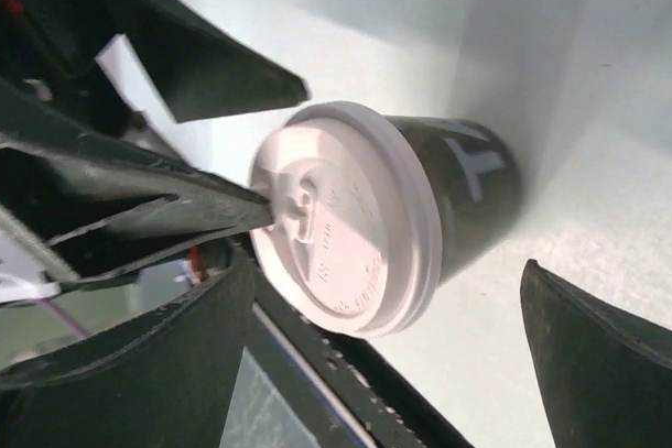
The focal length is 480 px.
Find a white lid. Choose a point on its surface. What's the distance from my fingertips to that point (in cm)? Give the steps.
Where the fingertips would meet: at (385, 275), depth ~ 14.9 cm
White lid: at (349, 246), depth ~ 16.5 cm
Forward = object depth - fingertip depth = 16.5 - 14.9 = 1.6 cm
Right of the fingertips ~ -1.3 cm
Down from the fingertips ~ -0.8 cm
Total distance = sqrt(forward**2 + right**2 + down**2) = sqrt(1.6**2 + (-1.3)**2 + (-0.8)**2) = 2.2 cm
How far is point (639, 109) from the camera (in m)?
0.179
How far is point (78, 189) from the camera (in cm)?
17.1
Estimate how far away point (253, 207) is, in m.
0.179
